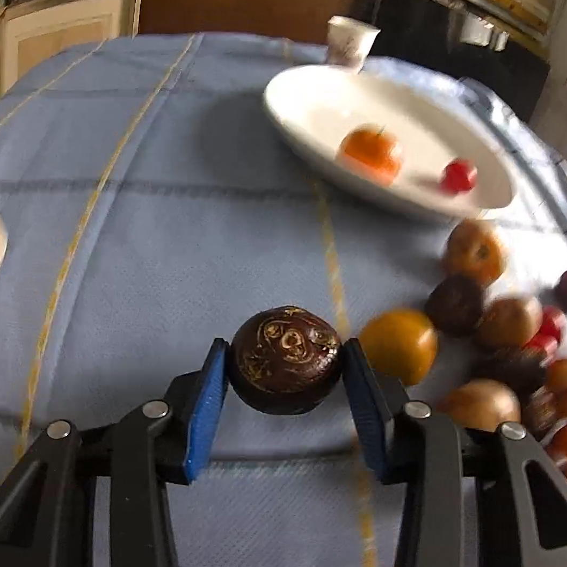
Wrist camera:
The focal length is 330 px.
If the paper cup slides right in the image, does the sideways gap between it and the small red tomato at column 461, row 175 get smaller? yes
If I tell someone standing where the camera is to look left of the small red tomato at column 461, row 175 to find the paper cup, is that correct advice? yes
